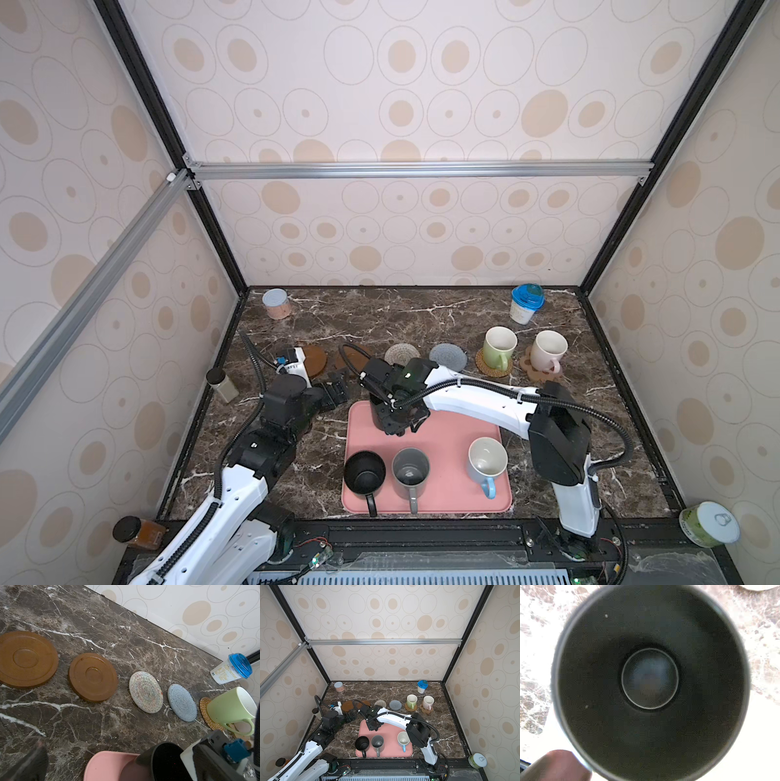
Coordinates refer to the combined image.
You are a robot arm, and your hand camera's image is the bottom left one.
what's the forward distance to the whitish coaster near (146, 691) from the fingertips along the gripper's axis
Report lengths in centimeters. Tell me briefly.
It's 25.4 cm.
Do I correct left or right to get aligned with the blue-grey coaster near (182, 702)? Tell me briefly.
For the blue-grey coaster near (182, 702), it's right.
Is the whitish coaster near (146, 691) to the gripper's left or to its right? Tell me briefly.
Looks like right.
